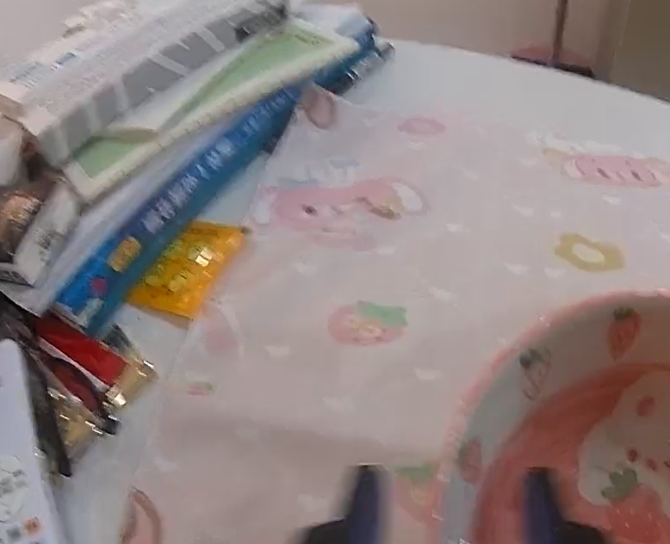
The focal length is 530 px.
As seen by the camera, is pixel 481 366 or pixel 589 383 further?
pixel 481 366

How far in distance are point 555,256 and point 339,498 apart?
154mm

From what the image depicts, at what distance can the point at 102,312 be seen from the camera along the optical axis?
24.7cm

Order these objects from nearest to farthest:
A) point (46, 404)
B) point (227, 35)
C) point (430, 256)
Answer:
1. point (46, 404)
2. point (430, 256)
3. point (227, 35)

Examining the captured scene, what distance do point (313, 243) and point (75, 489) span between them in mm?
164

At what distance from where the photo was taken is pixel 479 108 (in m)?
0.331

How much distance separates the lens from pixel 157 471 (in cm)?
20.3

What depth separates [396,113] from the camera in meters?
0.335

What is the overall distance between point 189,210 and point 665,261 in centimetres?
25.5

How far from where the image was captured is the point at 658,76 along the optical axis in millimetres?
960

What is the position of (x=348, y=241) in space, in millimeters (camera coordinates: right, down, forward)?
(6, -15, 265)

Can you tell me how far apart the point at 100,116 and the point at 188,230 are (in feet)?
0.286

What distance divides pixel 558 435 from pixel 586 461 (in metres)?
0.015

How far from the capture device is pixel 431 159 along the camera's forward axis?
0.986 feet

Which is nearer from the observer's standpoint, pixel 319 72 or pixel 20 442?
pixel 20 442

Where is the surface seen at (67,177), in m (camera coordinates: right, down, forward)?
(-0.151, -0.055, 0.266)

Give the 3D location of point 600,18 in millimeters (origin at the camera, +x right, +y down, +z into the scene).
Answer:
(650, -699, 1158)

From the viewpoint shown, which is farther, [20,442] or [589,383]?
[20,442]

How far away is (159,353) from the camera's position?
24.0 cm

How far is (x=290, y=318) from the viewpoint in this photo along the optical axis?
0.241 meters

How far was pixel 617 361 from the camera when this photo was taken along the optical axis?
129mm

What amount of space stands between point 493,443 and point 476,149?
222 mm

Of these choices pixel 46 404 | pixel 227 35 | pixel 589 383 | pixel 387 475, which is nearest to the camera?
pixel 589 383
